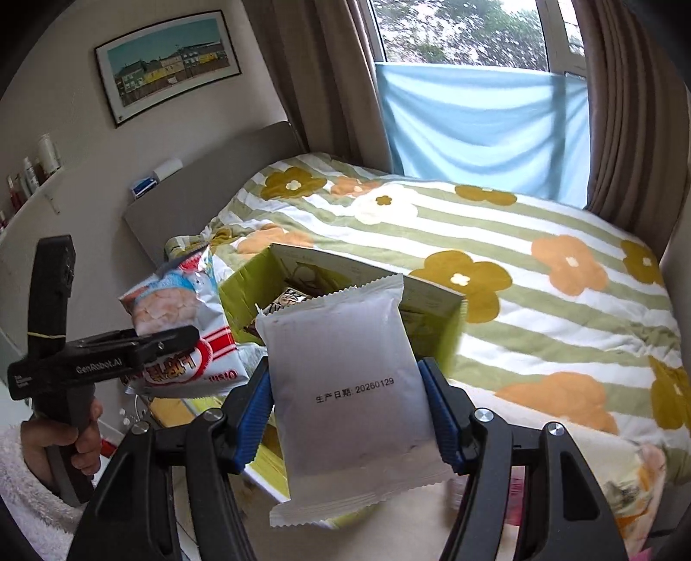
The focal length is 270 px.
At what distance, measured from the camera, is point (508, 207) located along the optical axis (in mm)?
824

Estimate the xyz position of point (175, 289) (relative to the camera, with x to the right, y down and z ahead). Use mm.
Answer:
(-143, -4, 190)

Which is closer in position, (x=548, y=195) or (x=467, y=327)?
(x=467, y=327)

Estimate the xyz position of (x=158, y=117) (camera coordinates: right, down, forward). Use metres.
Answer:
(-0.942, -0.892, 0.848)

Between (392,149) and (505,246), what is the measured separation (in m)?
0.91

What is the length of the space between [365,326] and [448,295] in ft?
0.62

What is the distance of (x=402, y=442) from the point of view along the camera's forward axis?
2.86 inches

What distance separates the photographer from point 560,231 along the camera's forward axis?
67.7 centimetres

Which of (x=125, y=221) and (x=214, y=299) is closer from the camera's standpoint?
(x=214, y=299)

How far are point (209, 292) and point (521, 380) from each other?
21.12 inches

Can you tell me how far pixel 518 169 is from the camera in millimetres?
990

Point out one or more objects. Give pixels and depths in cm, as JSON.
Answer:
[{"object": "plain white snack packet", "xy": [345, 388], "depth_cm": 7.9}, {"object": "green striped floral quilt", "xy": [518, 268], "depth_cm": 63.9}, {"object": "grey headboard", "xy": [194, 202], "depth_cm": 104.5}, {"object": "blue cloth", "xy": [483, 133], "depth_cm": 98.4}]

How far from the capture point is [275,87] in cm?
118.2

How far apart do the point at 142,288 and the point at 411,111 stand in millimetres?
1410

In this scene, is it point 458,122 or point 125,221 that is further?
point 458,122

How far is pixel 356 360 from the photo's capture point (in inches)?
3.28

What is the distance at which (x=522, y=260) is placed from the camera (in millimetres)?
654

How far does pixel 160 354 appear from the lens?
15.9 cm
